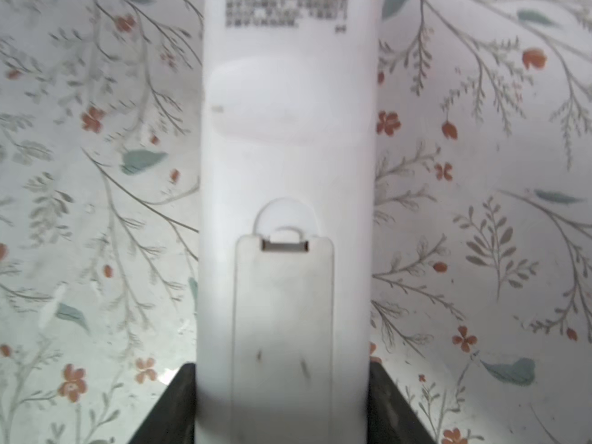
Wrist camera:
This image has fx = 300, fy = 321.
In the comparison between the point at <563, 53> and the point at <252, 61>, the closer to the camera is the point at <252, 61>.
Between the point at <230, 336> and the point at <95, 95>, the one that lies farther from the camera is the point at <95, 95>.
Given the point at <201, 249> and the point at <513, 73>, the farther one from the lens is the point at <513, 73>.
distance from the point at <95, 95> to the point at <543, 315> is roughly thirty-two centimetres
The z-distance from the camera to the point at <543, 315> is eighteen centimetres.
